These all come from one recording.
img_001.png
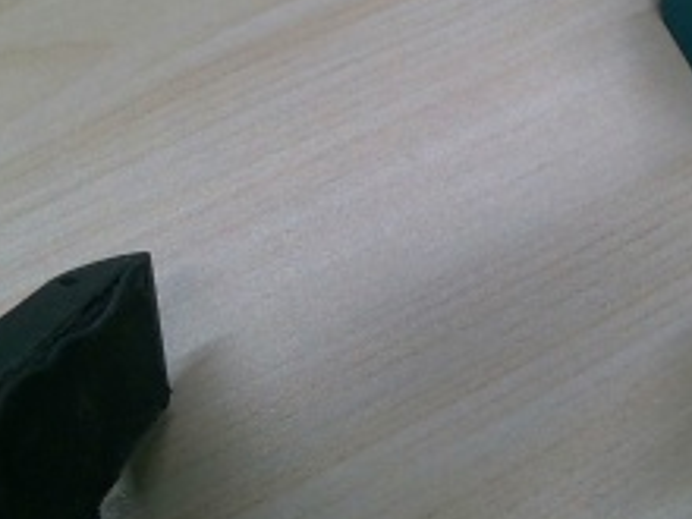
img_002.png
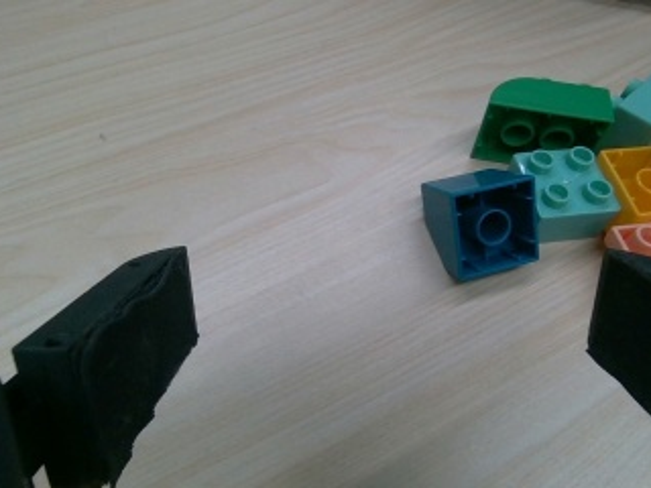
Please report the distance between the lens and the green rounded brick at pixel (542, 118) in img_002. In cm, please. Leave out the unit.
17.7
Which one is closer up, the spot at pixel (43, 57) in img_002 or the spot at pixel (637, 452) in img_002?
spot at pixel (637, 452) in img_002
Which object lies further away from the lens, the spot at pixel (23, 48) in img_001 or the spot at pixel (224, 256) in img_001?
spot at pixel (23, 48) in img_001
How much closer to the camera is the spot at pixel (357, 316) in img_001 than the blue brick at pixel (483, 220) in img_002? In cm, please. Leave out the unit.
5.8
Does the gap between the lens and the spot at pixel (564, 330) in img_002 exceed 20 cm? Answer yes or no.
no
